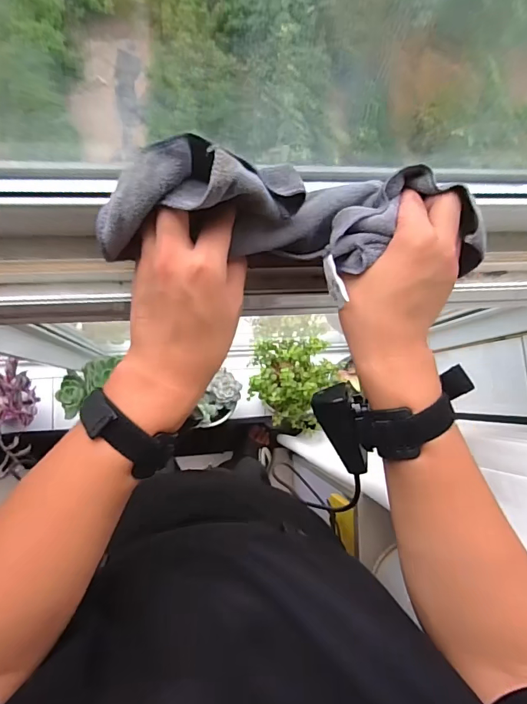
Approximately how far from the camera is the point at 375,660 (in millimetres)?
257

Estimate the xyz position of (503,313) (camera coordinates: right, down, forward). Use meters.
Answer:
(0.450, -0.071, 0.812)

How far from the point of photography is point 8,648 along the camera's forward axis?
244mm

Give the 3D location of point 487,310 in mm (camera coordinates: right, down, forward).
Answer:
(432, -80, 836)

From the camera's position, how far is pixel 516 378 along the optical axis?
2.708ft

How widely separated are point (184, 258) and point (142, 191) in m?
0.047

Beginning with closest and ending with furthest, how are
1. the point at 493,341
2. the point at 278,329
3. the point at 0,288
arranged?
the point at 0,288, the point at 493,341, the point at 278,329

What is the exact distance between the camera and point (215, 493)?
0.497m

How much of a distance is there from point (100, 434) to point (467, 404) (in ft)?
2.819

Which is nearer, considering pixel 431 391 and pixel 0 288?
pixel 431 391

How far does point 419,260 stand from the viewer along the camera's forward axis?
0.287 m

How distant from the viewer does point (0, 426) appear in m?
1.069

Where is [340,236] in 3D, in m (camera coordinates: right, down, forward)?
(0.053, -0.080, 0.300)

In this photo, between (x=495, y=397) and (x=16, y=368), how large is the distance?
3.591 ft

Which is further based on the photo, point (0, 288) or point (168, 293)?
point (0, 288)

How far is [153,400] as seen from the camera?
0.280m

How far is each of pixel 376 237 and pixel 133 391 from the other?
0.199 m

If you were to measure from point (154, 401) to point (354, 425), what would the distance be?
154 millimetres

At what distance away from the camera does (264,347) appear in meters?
1.136

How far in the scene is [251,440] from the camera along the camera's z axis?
4.789 ft

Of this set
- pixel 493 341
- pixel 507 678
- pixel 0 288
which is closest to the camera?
pixel 507 678

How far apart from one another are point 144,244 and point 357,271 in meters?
0.149

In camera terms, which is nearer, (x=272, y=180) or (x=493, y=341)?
(x=272, y=180)
